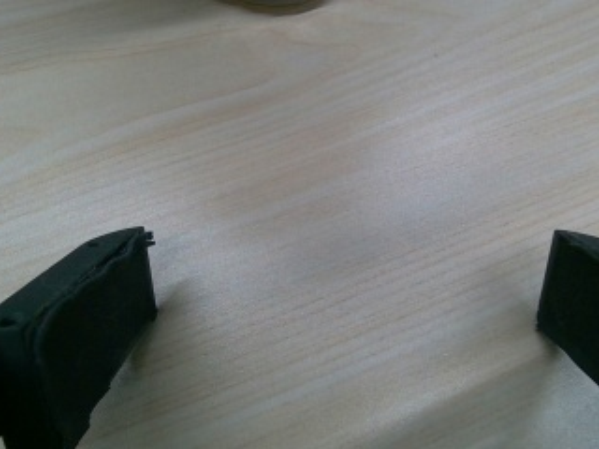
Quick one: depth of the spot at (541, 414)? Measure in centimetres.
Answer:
The spot at (541, 414) is at a depth of 9.0 cm.
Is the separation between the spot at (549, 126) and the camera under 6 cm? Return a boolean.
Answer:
False
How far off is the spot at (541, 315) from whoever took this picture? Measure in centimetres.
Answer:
From the lens, the spot at (541, 315) is about 9.5 cm away.
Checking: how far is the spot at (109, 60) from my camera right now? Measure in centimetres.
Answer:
The distance between the camera and the spot at (109, 60) comes out to 13.9 cm.
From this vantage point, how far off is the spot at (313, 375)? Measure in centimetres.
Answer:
The range from the camera to the spot at (313, 375) is 9.5 cm.
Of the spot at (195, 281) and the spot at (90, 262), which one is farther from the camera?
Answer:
Between the spot at (90, 262) and the spot at (195, 281), the more distant from the lens is the spot at (195, 281).
